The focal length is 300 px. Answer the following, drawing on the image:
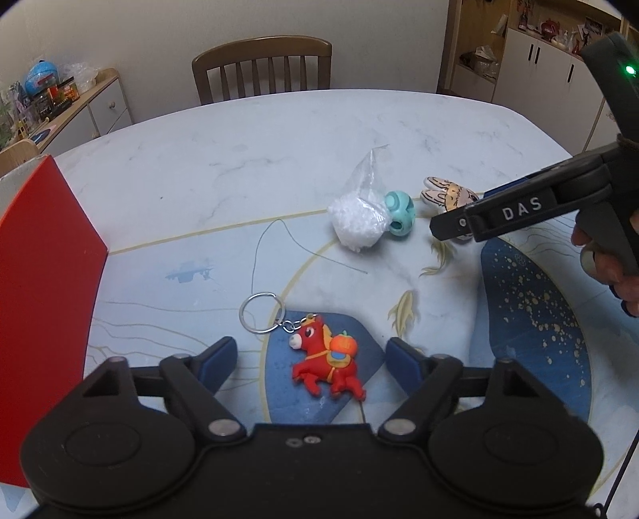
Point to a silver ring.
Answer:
[262, 312]

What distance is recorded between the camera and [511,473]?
3.7cm

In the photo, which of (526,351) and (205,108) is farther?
(205,108)

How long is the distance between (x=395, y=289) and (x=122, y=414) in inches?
6.86

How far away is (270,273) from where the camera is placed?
0.204 metres

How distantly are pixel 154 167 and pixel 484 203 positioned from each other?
1.085 feet

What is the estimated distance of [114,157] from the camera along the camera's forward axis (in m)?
0.328

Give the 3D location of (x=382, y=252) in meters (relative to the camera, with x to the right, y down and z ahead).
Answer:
(0.050, -0.015, 0.214)

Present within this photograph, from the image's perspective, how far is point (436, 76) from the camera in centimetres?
99.9

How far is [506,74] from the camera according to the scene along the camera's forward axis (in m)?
1.572

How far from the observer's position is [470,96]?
2.100m

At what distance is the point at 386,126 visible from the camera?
13.37 inches

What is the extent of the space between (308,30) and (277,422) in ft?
3.710

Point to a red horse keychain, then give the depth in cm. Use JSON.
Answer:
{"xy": [326, 367], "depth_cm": 14.8}

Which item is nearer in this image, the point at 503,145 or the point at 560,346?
the point at 560,346

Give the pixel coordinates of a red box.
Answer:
(44, 288)

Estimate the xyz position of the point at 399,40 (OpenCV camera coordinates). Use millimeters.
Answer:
(332, -901, 856)

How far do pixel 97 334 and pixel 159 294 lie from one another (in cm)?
6.0

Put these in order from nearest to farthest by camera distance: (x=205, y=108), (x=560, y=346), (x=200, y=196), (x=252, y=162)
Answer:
(x=560, y=346) → (x=200, y=196) → (x=252, y=162) → (x=205, y=108)

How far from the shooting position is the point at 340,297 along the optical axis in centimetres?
19.2
